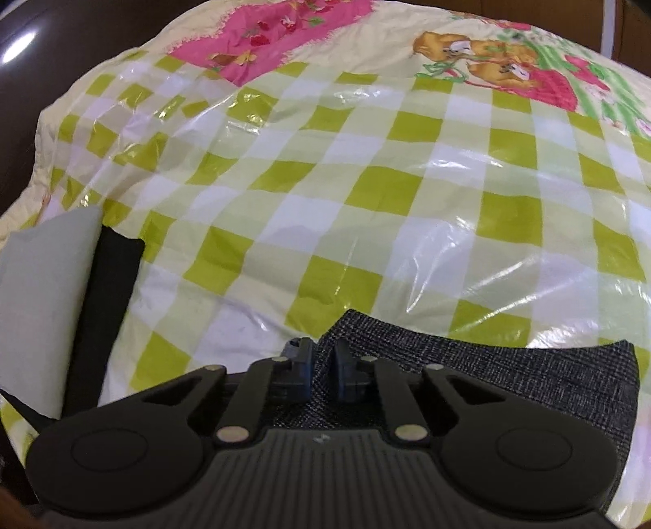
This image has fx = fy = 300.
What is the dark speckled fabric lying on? It is lying on a shiny green-and-white checked sheet.
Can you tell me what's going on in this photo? A black gripper is up against a piece of dark grey fabric on a shiny green-and-white checked sheet, with folded grey and black cloths to the left and a floral, teddy bear patterned cover behind.
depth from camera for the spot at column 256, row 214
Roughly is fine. 276 millimeters
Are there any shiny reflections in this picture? Yes, light glints off the glossy plastic sheet in several places.
